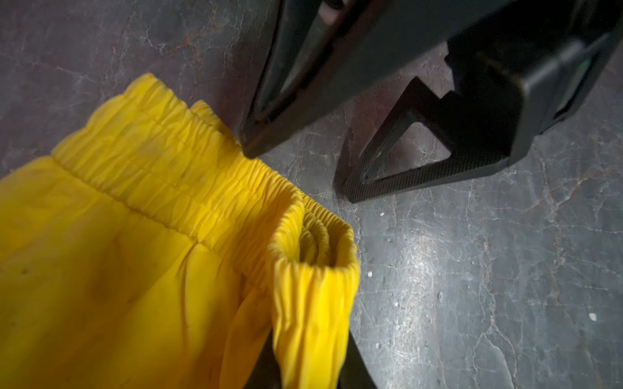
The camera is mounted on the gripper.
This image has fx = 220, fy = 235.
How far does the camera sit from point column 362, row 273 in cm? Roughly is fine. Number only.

14

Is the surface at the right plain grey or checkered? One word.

Grey

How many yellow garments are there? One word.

One

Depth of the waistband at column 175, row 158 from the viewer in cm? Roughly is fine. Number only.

13

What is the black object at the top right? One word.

Gripper

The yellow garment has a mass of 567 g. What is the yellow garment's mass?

567 g

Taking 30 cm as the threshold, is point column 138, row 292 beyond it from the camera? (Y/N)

N

